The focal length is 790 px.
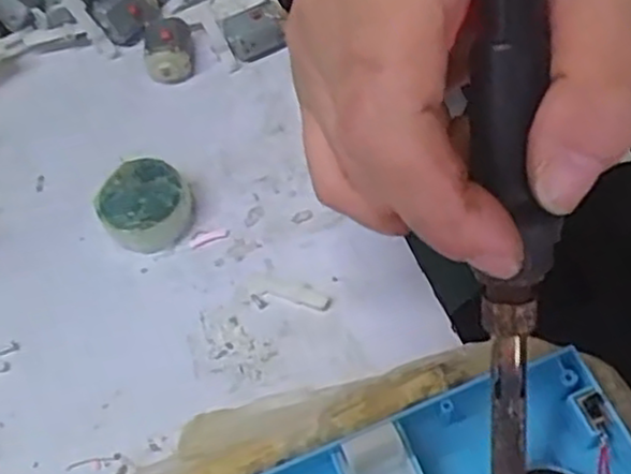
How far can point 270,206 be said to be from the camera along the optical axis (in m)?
0.31

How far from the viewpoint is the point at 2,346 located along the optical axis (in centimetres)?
28.2

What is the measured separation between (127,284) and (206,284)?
2.9cm

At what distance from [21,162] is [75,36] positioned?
2.60 inches

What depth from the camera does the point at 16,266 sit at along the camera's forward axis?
30.0 cm

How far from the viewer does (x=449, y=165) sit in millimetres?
155

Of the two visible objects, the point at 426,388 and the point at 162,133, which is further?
the point at 162,133

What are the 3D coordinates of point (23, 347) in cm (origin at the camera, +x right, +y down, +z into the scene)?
(-10.1, 3.8, 28.2)

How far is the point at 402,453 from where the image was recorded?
8.22 inches

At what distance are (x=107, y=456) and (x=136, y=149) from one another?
0.13 metres

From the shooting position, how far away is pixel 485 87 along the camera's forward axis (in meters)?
0.17

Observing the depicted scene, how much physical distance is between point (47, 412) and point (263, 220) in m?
0.10

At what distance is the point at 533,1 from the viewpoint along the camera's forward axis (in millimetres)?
164

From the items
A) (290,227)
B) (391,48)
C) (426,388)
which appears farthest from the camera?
(290,227)

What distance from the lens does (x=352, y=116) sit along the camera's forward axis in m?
0.15

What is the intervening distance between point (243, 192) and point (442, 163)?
16.3cm

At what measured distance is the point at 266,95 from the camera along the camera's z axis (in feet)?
1.10

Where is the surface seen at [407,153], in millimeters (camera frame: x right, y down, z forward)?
(18, -16, 154)

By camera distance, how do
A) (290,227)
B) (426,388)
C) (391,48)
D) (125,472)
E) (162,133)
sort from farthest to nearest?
(162,133) > (290,227) > (125,472) > (426,388) > (391,48)

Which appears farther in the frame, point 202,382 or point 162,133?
point 162,133

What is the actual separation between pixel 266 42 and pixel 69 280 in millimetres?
131

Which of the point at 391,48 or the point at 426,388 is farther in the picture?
the point at 426,388

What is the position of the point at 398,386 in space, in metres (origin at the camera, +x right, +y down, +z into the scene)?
(0.023, 0.041, 0.220)
